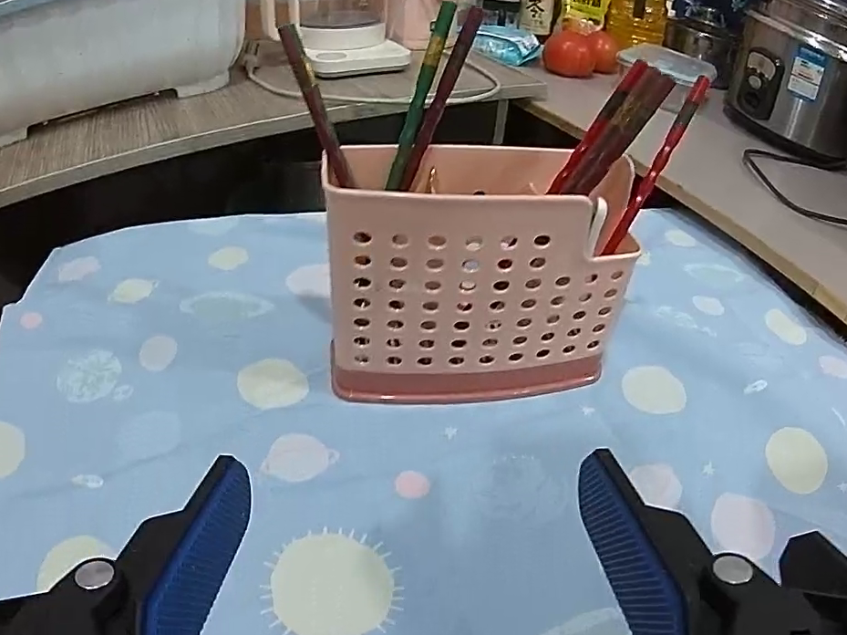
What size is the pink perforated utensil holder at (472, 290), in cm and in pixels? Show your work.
Physical span ≈ 16.0 cm
Opposite edges: (480, 146), (483, 400)
Span in pixels = √((483 − 480)² + (400 − 146)²) = 254 px
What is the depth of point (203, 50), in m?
0.58
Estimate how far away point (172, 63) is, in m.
0.57
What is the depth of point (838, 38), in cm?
55.9
